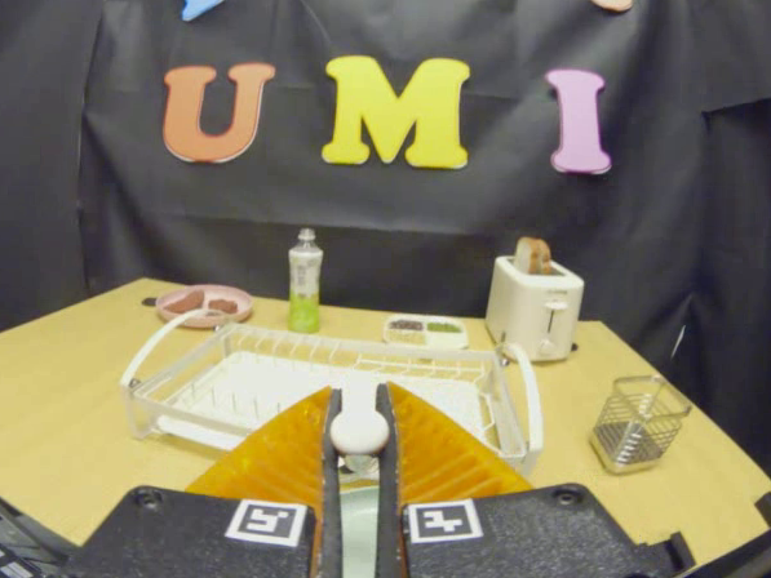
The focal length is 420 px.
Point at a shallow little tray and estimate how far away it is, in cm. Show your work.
Location: (425, 330)
Edges: (384, 328), (468, 335)
Apparent span = sqrt((468 - 384)**2 + (335 - 328)**2) = 84 px
Real span ~ 16.0 cm
Distance from the camera = focal length * real span / apparent span = 420 * 16.0 / 84 = 80.0 cm
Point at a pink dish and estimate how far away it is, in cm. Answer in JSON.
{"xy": [204, 296], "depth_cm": 84.0}
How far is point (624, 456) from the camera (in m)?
0.294
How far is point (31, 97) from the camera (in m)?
0.722
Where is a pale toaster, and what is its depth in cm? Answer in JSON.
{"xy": [535, 307], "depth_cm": 62.8}
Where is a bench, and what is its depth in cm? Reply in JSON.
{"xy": [40, 410], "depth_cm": 33.5}
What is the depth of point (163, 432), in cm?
35.3
